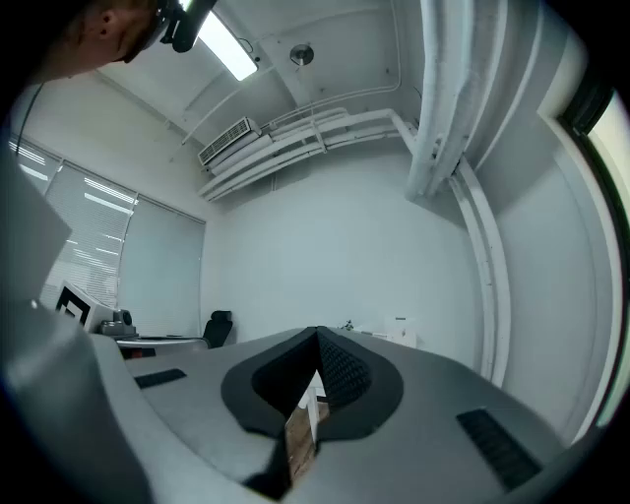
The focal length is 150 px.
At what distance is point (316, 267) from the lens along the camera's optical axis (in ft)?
4.95

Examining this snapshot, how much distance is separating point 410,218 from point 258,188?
2101 millimetres

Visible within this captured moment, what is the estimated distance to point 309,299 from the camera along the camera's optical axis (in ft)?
4.78

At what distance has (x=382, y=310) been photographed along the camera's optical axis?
1.20 metres

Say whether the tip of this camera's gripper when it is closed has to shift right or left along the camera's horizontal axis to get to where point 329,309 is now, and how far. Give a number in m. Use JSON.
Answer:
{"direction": "right", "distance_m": 0.131}

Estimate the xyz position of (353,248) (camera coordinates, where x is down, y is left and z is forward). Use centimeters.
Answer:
(-2.4, -36.4, 141.7)

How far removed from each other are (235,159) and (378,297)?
2.24m

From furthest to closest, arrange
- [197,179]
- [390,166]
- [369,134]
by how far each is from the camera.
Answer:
1. [197,179]
2. [390,166]
3. [369,134]

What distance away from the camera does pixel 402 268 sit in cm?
122.5

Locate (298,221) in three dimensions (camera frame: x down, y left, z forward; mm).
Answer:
(-339, 204, 1712)

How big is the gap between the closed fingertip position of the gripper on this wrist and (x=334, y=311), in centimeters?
135.6

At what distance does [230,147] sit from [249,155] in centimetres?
26.7

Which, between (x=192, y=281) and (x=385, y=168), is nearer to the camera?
(x=385, y=168)

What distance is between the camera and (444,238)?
3.719 ft

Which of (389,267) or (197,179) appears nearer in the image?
(389,267)

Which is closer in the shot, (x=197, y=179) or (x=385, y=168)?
(x=385, y=168)

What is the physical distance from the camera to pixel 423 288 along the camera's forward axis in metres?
1.12

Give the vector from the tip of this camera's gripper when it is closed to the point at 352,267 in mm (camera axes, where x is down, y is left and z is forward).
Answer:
(101, -353, 1276)

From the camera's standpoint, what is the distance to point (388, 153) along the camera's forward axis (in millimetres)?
1510

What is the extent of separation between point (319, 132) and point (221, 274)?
7.392 feet

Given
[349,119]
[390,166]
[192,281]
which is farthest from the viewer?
[192,281]

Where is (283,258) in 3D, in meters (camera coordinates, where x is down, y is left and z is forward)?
(0.085, 0.380, 1.677)

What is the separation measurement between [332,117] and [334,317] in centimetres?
200.6

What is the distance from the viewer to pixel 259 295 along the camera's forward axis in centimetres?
168.1

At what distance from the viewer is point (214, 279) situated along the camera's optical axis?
198.4 cm

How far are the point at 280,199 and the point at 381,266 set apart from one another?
1.49 metres

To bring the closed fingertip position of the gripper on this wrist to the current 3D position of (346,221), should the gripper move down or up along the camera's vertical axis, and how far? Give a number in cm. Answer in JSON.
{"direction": "up", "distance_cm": 35.3}
